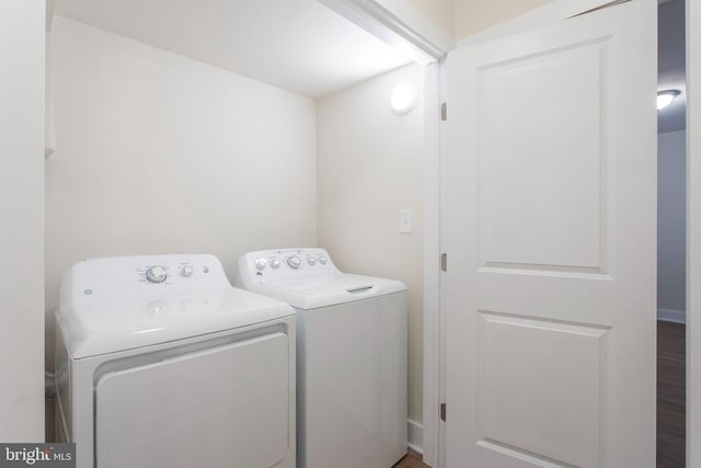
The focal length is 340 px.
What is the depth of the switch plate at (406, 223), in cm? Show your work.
Endpoints: (405, 209), (405, 233)
Physical span ≈ 13.7 cm
Apparent span = 233 − 209 = 24 px
Distance from the camera = focal length × physical span / apparent span = 340 × 13.7 / 24 = 194.1 cm
